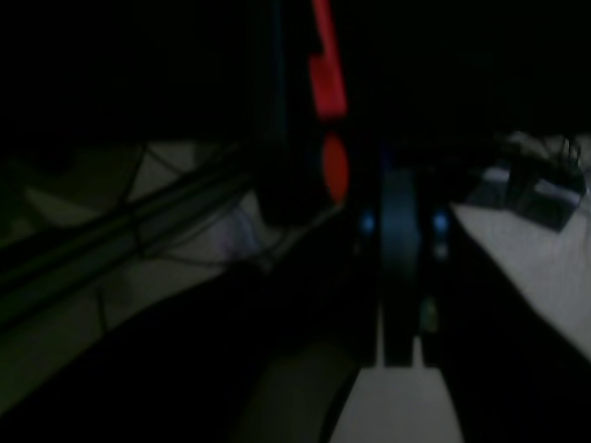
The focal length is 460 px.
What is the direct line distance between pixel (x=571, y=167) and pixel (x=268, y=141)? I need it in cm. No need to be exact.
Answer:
86
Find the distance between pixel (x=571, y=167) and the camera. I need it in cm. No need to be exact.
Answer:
81
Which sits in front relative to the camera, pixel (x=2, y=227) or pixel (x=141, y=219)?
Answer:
pixel (x=141, y=219)
